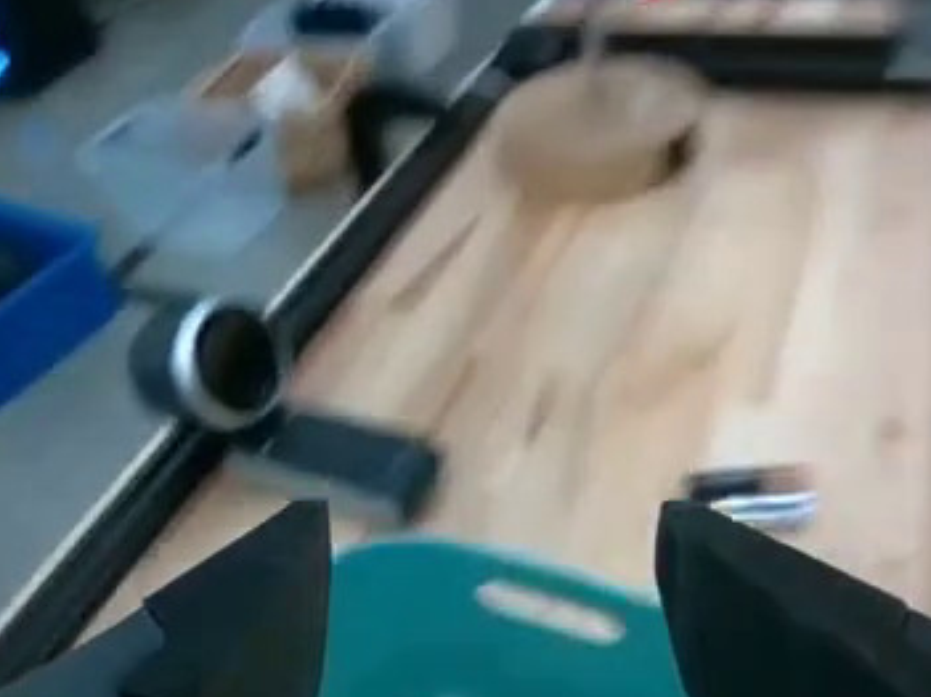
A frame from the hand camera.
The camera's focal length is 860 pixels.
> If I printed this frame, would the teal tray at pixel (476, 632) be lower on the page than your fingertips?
Yes.
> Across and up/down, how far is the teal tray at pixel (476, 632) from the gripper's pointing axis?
Right by 8 mm and down by 122 mm.
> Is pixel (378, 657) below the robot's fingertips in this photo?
Yes.
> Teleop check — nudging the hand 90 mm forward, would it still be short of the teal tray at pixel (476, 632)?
Yes.
